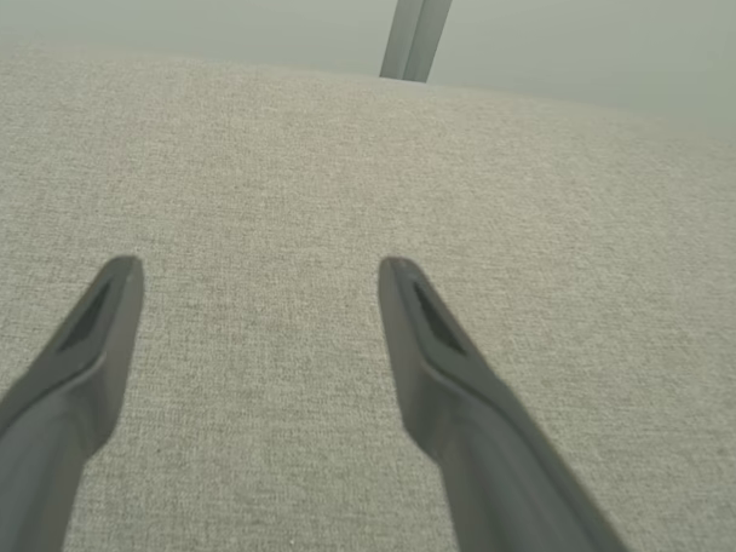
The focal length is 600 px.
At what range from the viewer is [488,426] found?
7.8 centimetres

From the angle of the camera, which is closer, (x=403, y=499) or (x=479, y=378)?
(x=479, y=378)

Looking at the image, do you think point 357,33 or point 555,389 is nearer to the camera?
point 555,389

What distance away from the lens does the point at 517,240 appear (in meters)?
0.309

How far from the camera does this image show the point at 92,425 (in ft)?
0.255

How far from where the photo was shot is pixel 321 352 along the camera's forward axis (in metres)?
0.226

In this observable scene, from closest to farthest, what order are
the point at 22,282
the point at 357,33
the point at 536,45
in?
the point at 22,282, the point at 357,33, the point at 536,45

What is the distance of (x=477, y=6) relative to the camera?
76.7 centimetres

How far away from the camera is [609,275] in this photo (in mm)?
305

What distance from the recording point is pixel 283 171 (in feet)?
1.017

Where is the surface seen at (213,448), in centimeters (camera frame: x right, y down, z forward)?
(-5.0, 5.6, 18.8)

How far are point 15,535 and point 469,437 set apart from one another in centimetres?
5.5

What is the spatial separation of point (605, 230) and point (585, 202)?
0.082 feet

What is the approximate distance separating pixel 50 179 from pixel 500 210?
0.230m

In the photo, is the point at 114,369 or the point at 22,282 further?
the point at 22,282

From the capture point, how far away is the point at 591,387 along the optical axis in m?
0.248

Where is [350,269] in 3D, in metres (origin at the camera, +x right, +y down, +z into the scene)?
(-0.008, -0.003, 0.263)

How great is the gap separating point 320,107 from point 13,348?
26.0 cm

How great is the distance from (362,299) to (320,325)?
0.025m

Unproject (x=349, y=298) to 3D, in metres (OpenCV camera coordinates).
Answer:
(-0.008, 0.009, 0.251)

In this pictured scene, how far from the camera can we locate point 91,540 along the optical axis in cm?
16.0

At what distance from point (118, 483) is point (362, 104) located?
308 mm

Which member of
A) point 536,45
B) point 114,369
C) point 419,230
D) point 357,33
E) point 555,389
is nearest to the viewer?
point 114,369
